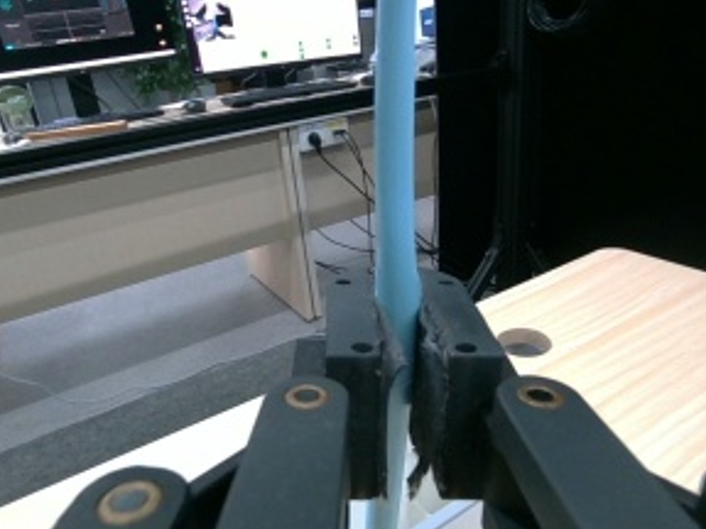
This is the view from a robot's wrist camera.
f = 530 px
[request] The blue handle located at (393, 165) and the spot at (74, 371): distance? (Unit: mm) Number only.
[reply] 1846
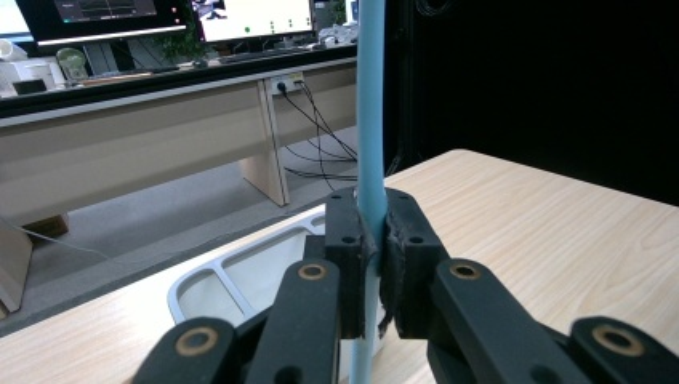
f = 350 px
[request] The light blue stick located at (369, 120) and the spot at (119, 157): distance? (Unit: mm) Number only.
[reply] 1478
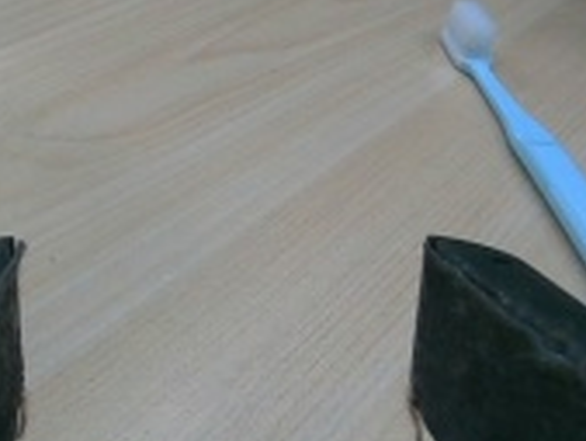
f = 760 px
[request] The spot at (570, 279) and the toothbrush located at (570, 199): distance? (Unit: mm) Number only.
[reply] 25
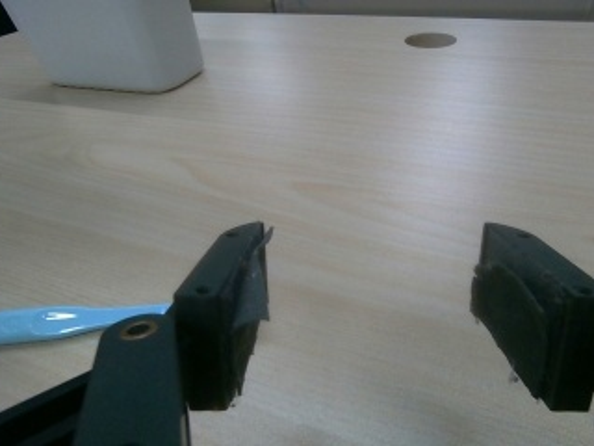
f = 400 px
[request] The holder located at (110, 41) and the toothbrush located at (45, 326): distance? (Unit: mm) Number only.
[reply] 242
